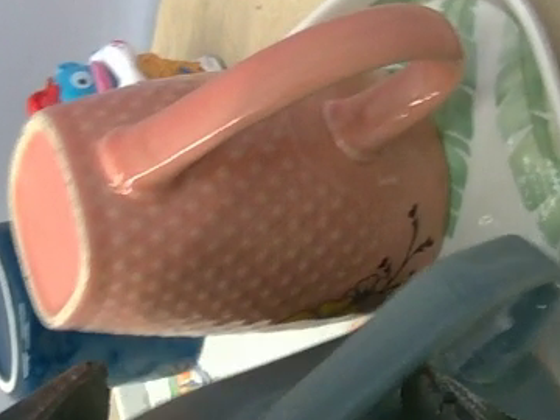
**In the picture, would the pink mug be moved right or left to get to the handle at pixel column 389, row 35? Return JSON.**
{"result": "right"}

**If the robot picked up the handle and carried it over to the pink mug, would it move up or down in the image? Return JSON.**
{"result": "down"}

